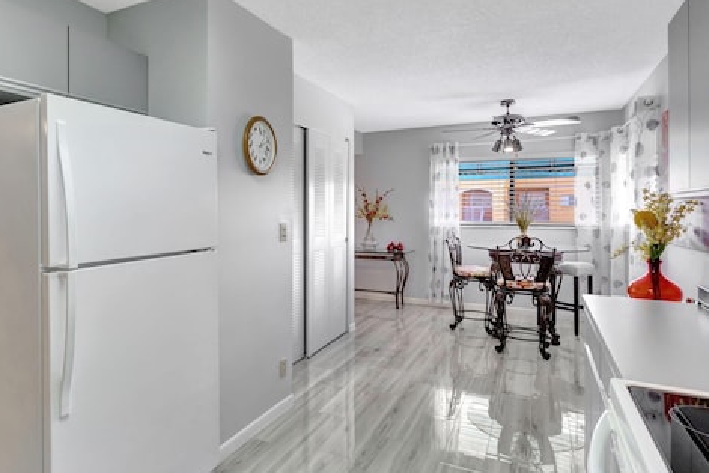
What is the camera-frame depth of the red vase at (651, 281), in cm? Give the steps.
Edge pixels: (626, 292), (683, 292)
Actual span across the line of sight ≈ 30.3 cm
Span in the image = 683 - 626 = 57 px
Focal length ≈ 460 px
Depth = focal length * actual span / span in the image = 460 * 30.3 / 57 = 244.5 cm
